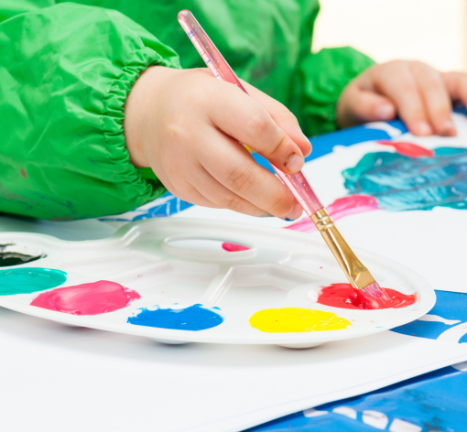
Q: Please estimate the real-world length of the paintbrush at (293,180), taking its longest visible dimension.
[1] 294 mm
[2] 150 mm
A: 2
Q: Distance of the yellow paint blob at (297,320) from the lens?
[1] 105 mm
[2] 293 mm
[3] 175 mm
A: 2
